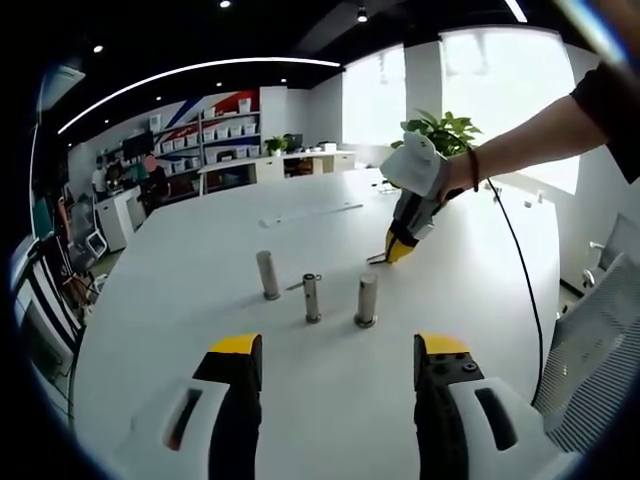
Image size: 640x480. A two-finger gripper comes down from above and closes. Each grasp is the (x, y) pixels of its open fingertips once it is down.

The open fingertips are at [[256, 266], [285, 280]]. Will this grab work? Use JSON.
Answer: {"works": true}

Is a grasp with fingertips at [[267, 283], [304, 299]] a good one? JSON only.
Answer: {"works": false, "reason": "finger_hits_object"}

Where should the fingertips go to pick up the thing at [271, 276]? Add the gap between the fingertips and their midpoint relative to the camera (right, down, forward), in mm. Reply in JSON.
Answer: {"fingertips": [[252, 278], [283, 271]], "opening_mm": 42, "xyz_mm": [-84, 40, 262]}

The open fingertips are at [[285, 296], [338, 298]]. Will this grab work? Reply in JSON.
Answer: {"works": true}

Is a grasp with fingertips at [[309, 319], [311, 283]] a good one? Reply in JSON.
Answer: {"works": true}

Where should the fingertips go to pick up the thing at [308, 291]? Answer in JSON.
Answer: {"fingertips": [[293, 294], [330, 303]]}

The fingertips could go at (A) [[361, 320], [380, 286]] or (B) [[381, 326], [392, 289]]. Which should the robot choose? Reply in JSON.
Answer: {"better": "A", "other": "slips"}

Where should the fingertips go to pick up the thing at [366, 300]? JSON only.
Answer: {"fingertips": [[342, 296], [391, 300]]}

